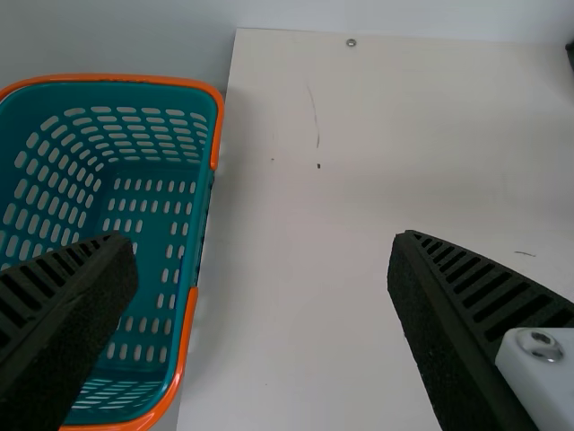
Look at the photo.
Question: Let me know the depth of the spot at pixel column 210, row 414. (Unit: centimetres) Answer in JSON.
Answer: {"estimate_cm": 33.8}

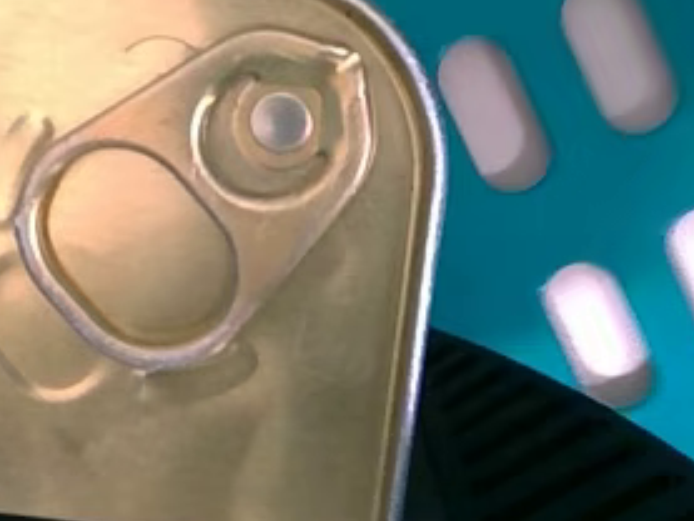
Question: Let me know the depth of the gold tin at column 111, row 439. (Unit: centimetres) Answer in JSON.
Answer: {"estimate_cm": 9.2}

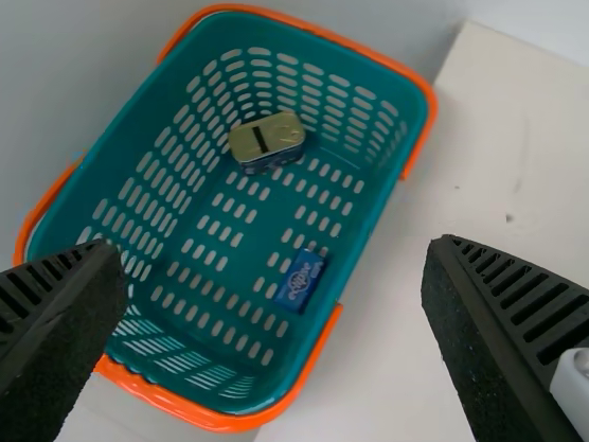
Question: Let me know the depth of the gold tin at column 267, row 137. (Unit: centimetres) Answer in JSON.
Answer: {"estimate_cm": 55.5}

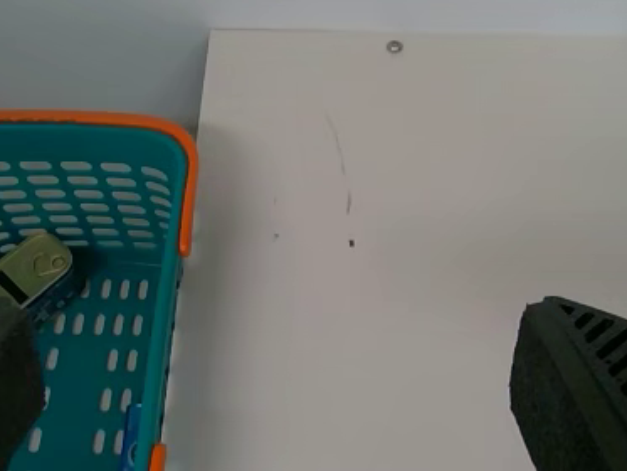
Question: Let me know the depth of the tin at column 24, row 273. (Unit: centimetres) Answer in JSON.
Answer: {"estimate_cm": 60.0}

